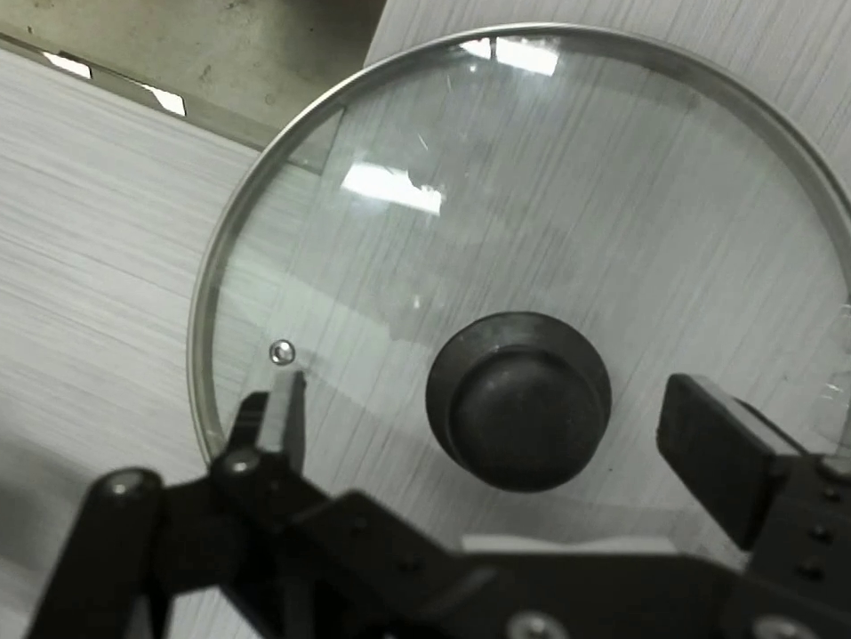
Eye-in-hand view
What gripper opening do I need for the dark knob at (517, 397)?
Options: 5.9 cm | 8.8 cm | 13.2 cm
5.9 cm
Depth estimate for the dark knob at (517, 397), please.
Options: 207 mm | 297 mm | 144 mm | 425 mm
207 mm
